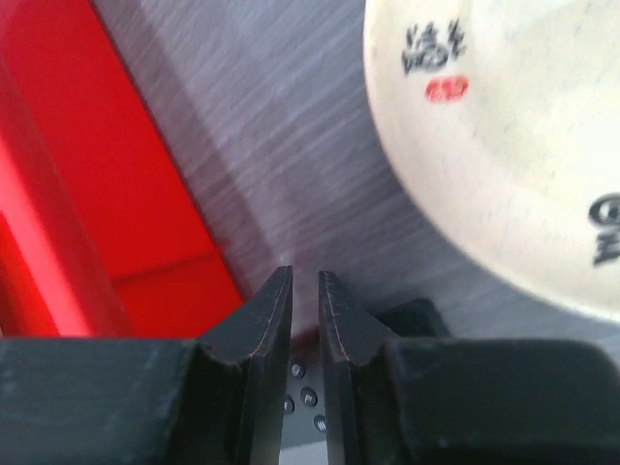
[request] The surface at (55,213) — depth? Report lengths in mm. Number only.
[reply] 104
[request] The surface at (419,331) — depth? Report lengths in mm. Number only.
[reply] 134
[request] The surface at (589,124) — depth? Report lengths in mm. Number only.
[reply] 100
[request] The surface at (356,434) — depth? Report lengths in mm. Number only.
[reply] 62
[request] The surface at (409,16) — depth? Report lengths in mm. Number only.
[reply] 110
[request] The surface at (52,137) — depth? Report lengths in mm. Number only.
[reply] 130
